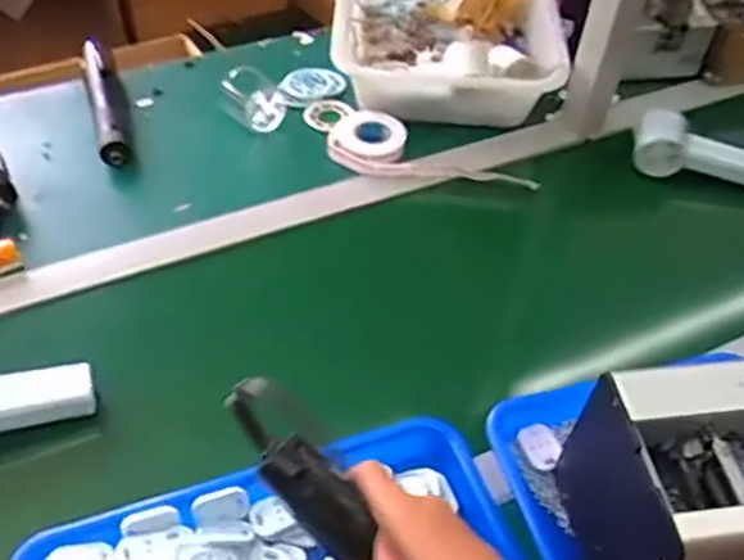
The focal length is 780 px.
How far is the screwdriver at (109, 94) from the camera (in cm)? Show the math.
Opposite edges: (94, 38), (120, 168)
Physical size parallel to the image plane ~ 15.1 cm
Size in pixels = sqrt((120 - 94)**2 + (168 - 38)**2) = 133 px
Depth = focal length * physical size / size in pixels = 780 * 15.1 / 133 = 88.6 cm
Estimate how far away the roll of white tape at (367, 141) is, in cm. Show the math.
Opposite edges: (326, 139), (407, 139)
Physical size parallel to the image plane ~ 9.3 cm
Size in pixels = 407 - 326 = 81 px
Depth = focal length * physical size / size in pixels = 780 * 9.3 / 81 = 89.6 cm
